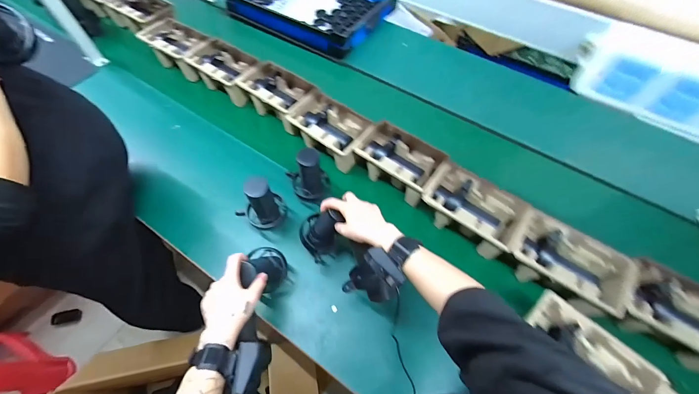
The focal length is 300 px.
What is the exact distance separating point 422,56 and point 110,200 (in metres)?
1.288

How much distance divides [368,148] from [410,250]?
0.390m

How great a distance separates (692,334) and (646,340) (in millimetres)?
117

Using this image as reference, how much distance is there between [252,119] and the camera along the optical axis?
1.035m

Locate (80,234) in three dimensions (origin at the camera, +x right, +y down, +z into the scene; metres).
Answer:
(-0.605, 0.085, 0.670)

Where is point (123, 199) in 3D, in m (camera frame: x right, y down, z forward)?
(-0.559, 0.007, 0.736)

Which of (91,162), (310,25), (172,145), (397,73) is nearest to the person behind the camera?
(91,162)

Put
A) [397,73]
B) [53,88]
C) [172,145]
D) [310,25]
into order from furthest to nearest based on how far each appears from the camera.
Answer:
[397,73]
[310,25]
[172,145]
[53,88]

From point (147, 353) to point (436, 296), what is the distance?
1.258 metres

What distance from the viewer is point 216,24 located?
1437mm

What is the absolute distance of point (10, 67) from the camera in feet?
1.730

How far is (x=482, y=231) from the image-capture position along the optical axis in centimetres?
68.0

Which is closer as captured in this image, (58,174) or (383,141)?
(58,174)

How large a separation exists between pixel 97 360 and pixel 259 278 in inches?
37.41

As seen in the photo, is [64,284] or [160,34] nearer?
[64,284]

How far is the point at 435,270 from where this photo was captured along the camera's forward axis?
44.8 cm

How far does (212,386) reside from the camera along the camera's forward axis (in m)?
0.395

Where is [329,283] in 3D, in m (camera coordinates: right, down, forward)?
(-0.048, 0.207, 0.712)

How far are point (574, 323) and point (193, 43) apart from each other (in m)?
1.324

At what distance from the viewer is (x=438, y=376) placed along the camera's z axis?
1.853 ft

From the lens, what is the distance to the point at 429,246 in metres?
0.840

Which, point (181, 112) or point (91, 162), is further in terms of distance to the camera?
point (181, 112)

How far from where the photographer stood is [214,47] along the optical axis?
1017 mm
